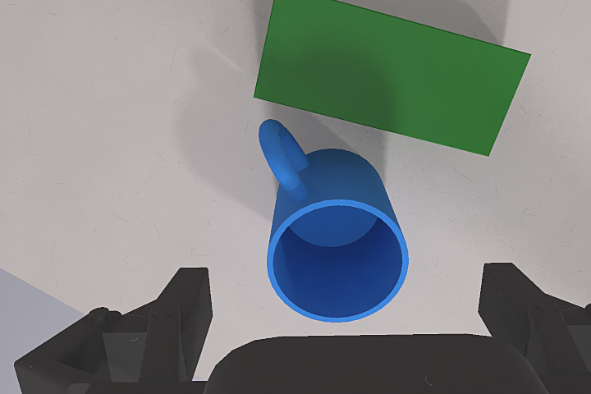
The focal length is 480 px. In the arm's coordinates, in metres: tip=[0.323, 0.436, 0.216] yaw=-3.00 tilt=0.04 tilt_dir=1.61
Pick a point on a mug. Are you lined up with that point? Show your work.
Mug: at (331, 241)
Going straight down, the gripper lands at: (327, 141)
Error right in the picture ~ 0.002 m
Error up in the picture ~ -0.065 m
Picture right, in the arm's axes = (cos(yaw), sin(yaw)) = (cos(-3.00), sin(-3.00)) = (-0.990, -0.141)
Picture up, in the arm's axes = (-sin(yaw), cos(yaw)) = (0.141, -0.990)
Move = error right * picture right + error up * picture up = 0.002 * (-0.990, -0.141) + (-0.065) * (0.141, -0.990) = (-0.011, 0.064) m
Target = tip + move = (0.323, 0.436) + (-0.011, 0.064) = (0.312, 0.500) m
Length of the move = sqrt((-0.011)**2 + 0.064**2) = 0.065 m
Lined up (within 0.02 m)? 0.065 >= 0.02, so no
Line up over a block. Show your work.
Block: at (388, 73)
Going straight down, the gripper lands at: (327, 141)
Error right in the picture ~ 0.028 m
Error up in the picture ~ 0.046 m
Picture right, in the arm's axes = (cos(yaw), sin(yaw)) = (cos(-3.00), sin(-3.00)) = (-0.990, -0.141)
Picture up, in the arm's axes = (-sin(yaw), cos(yaw)) = (0.141, -0.990)
Move = error right * picture right + error up * picture up = 0.028 * (-0.990, -0.141) + 0.046 * (0.141, -0.990) = (-0.021, -0.049) m
Target = tip + move = (0.323, 0.436) + (-0.021, -0.049) = (0.302, 0.387) m
Length of the move = sqrt((-0.021)**2 + (-0.049)**2) = 0.053 m
Lined up to begin with (within 0.02 m)? 0.053 >= 0.02, so no
